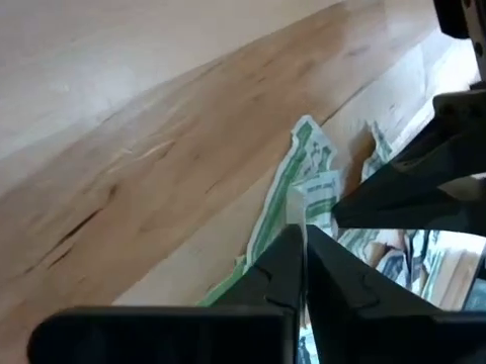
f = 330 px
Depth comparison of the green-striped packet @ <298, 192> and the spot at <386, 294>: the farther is the green-striped packet @ <298, 192>.
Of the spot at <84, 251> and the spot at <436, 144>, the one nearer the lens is the spot at <84, 251>.
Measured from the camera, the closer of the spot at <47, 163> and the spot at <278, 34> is the spot at <47, 163>.
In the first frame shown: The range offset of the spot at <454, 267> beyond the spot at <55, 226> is 27 cm.
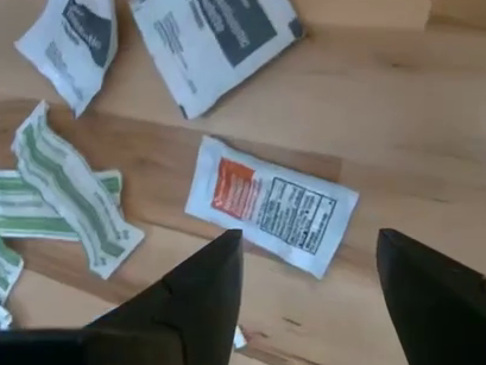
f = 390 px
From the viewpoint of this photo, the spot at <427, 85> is 12 cm away.
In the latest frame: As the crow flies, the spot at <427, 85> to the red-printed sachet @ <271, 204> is 7 cm.
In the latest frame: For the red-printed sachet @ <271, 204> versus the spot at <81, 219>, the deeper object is the spot at <81, 219>.
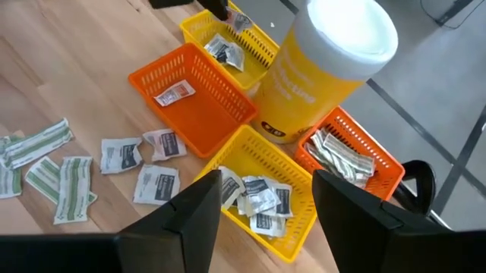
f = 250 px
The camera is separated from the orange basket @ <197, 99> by 40 cm.
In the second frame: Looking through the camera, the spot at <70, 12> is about 17 cm away.
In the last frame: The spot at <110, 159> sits 33 cm from the camera.
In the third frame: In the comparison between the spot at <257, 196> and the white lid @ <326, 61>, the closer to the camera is the white lid @ <326, 61>.
